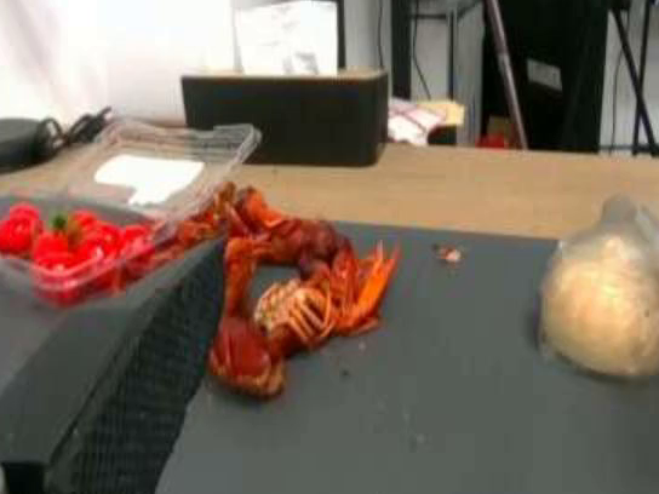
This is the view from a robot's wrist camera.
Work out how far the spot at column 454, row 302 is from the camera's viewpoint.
0.407 meters
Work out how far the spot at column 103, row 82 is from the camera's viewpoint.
0.871 meters
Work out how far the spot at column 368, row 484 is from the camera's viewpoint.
0.274 meters
